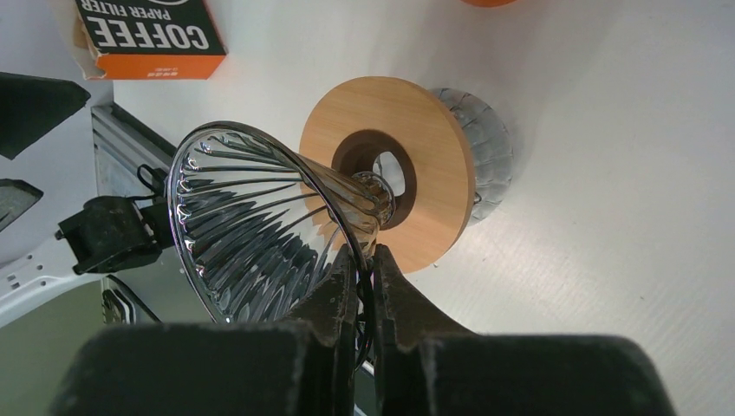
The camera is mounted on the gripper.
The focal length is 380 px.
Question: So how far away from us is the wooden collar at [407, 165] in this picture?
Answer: 0.206 metres

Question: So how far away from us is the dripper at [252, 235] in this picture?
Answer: 0.182 metres

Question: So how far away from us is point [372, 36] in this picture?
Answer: 0.316 metres

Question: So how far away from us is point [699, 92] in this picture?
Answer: 0.210 metres

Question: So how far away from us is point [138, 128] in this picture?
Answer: 0.594 metres

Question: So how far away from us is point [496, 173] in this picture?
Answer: 0.257 metres

